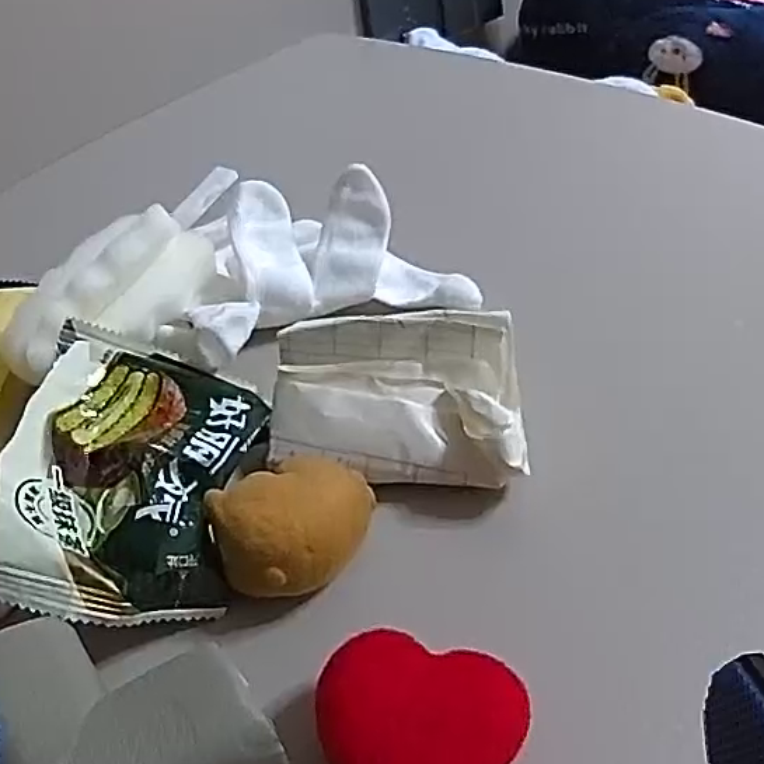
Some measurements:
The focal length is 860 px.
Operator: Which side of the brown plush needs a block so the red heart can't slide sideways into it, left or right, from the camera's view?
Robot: Right
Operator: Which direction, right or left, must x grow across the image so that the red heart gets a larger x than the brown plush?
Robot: Right
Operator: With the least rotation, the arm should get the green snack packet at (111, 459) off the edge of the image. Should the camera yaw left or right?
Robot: Right
